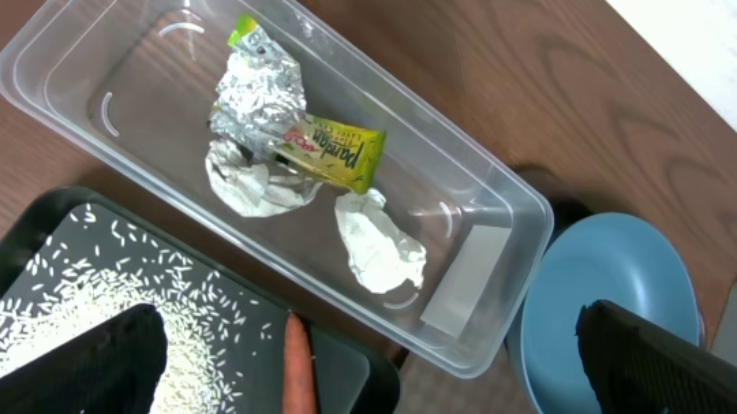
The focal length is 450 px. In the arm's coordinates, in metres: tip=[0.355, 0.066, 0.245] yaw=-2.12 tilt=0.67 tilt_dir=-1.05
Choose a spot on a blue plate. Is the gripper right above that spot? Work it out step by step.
Blue plate: pixel (613, 261)
Spot straight below the gripper: (250, 254)
Offset right in the picture ≈ 0.350 m
Offset up in the picture ≈ -0.013 m
Picture right, in the arm's axes = (cos(yaw), sin(yaw)) = (cos(-2.12), sin(-2.12)) = (-0.522, -0.853)
Picture up, in the arm's axes = (-sin(yaw), cos(yaw)) = (0.853, -0.522)
Move = offset right × picture right + offset up × picture up = 0.350 × (-0.522, -0.853) + (-0.013) × (0.853, -0.522) = (-0.194, -0.292) m
Goal = tip + move = (0.355, 0.066) + (-0.194, -0.292) = (0.161, -0.226) m
Distance to move = √((-0.194)² + (-0.292)²) = 0.351 m
Lined up (within 0.02 m)? 0.351 ≥ 0.02, so no
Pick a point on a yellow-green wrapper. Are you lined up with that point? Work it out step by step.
Yellow-green wrapper: pixel (336, 149)
Spot straight below the gripper: (250, 254)
Offset right in the picture ≈ 0.057 m
Offset up in the picture ≈ 0.075 m
Picture right, in the arm's axes = (cos(yaw), sin(yaw)) = (cos(-2.12), sin(-2.12)) = (-0.522, -0.853)
Picture up, in the arm's axes = (-sin(yaw), cos(yaw)) = (0.853, -0.522)
Move = offset right × picture right + offset up × picture up = 0.057 × (-0.522, -0.853) + 0.075 × (0.853, -0.522) = (0.034, -0.088) m
Goal = tip + move = (0.355, 0.066) + (0.034, -0.088) = (0.389, -0.022) m
Distance to move = √(0.034² + (-0.088)²) = 0.094 m
Lined up (within 0.02 m)? 0.094 ≥ 0.02, so no
